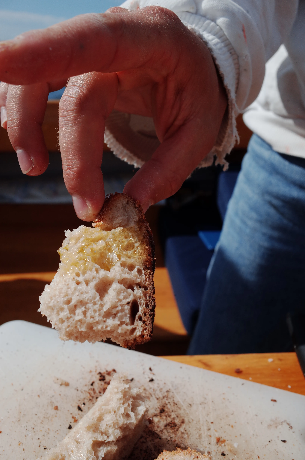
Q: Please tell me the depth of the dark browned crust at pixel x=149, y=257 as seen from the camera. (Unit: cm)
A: 27.2 centimeters
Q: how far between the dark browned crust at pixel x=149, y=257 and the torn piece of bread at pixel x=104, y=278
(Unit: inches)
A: 1.1 inches
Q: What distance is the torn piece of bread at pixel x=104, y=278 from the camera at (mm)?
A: 261 millimeters
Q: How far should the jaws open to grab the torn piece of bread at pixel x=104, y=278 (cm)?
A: 5.1 centimeters
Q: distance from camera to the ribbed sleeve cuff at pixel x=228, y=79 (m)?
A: 0.304 meters
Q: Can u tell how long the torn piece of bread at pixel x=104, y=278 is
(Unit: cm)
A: 8.0 centimeters
